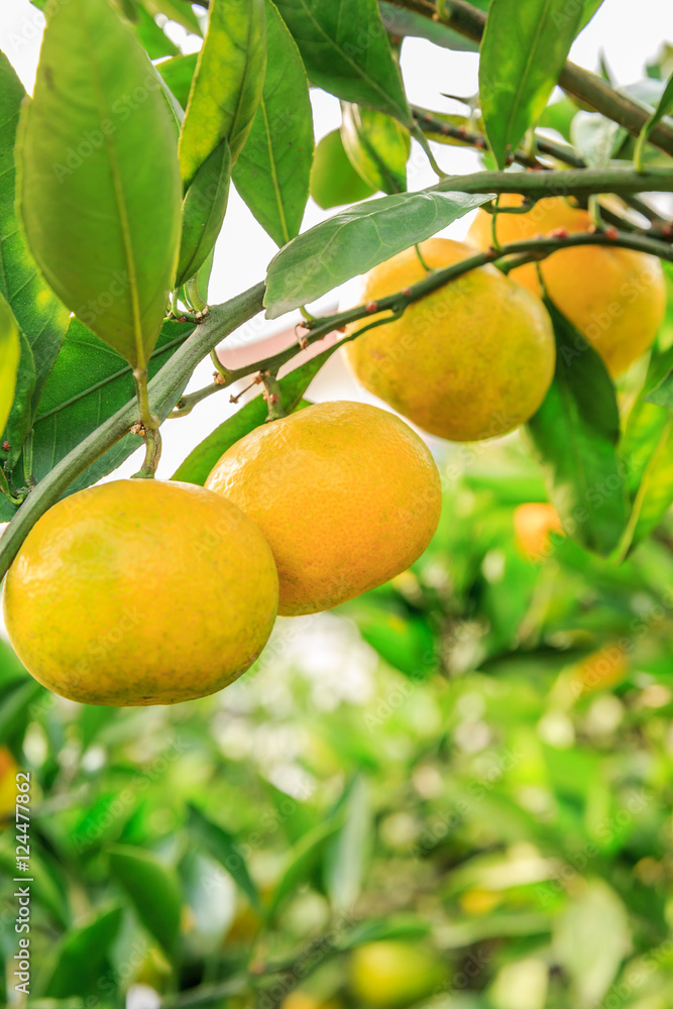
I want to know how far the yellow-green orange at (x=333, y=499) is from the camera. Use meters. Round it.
That's 0.28 m.
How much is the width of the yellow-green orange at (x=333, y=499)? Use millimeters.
Looks like 58 mm.
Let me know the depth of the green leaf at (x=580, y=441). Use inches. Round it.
I'd estimate 16 in.
